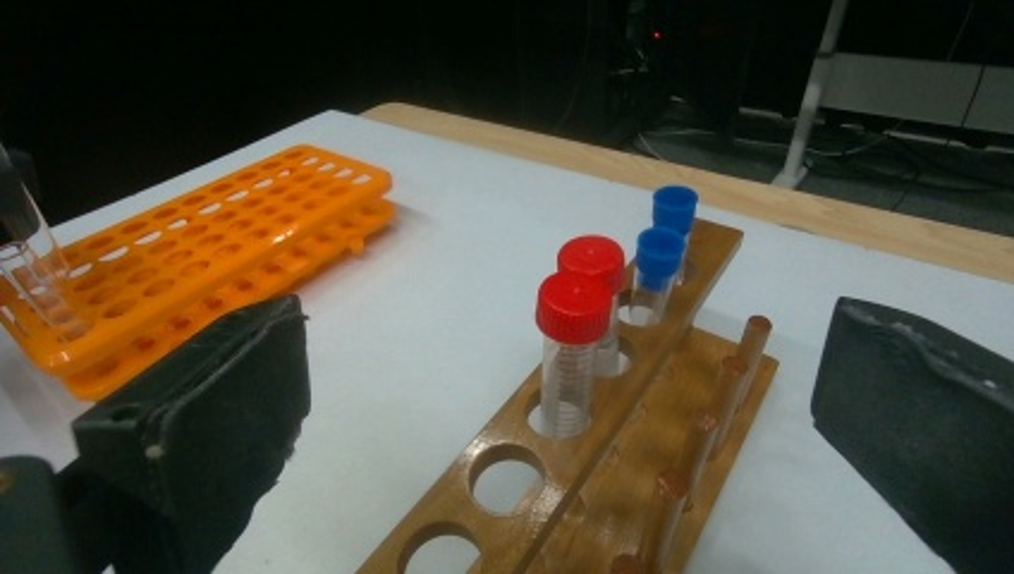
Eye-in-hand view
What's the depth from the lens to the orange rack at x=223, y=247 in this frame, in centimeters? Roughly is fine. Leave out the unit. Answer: 34
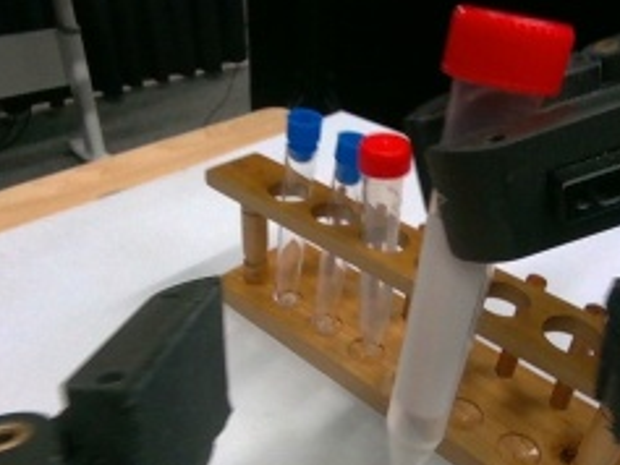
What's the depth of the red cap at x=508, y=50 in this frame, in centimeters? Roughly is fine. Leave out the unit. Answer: 9
